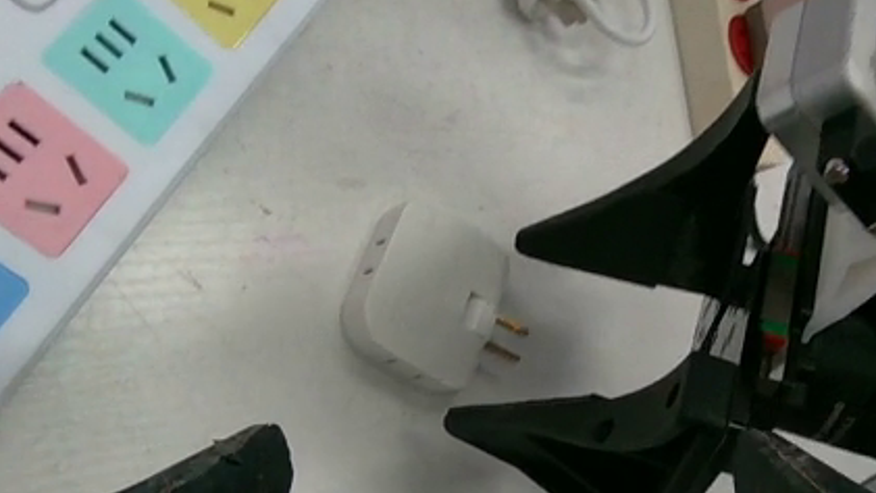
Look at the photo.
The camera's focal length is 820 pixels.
If a cloth is pulled across the picture starting from the left edge, which gets covered first: the plug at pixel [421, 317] or the power strip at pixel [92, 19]?

The power strip.

After a horizontal mirror of the image, is the power strip found to the left or right of the plug?

Right.

If someone viewed this photo upside down, would the power strip look higher than the plug to them?

No.

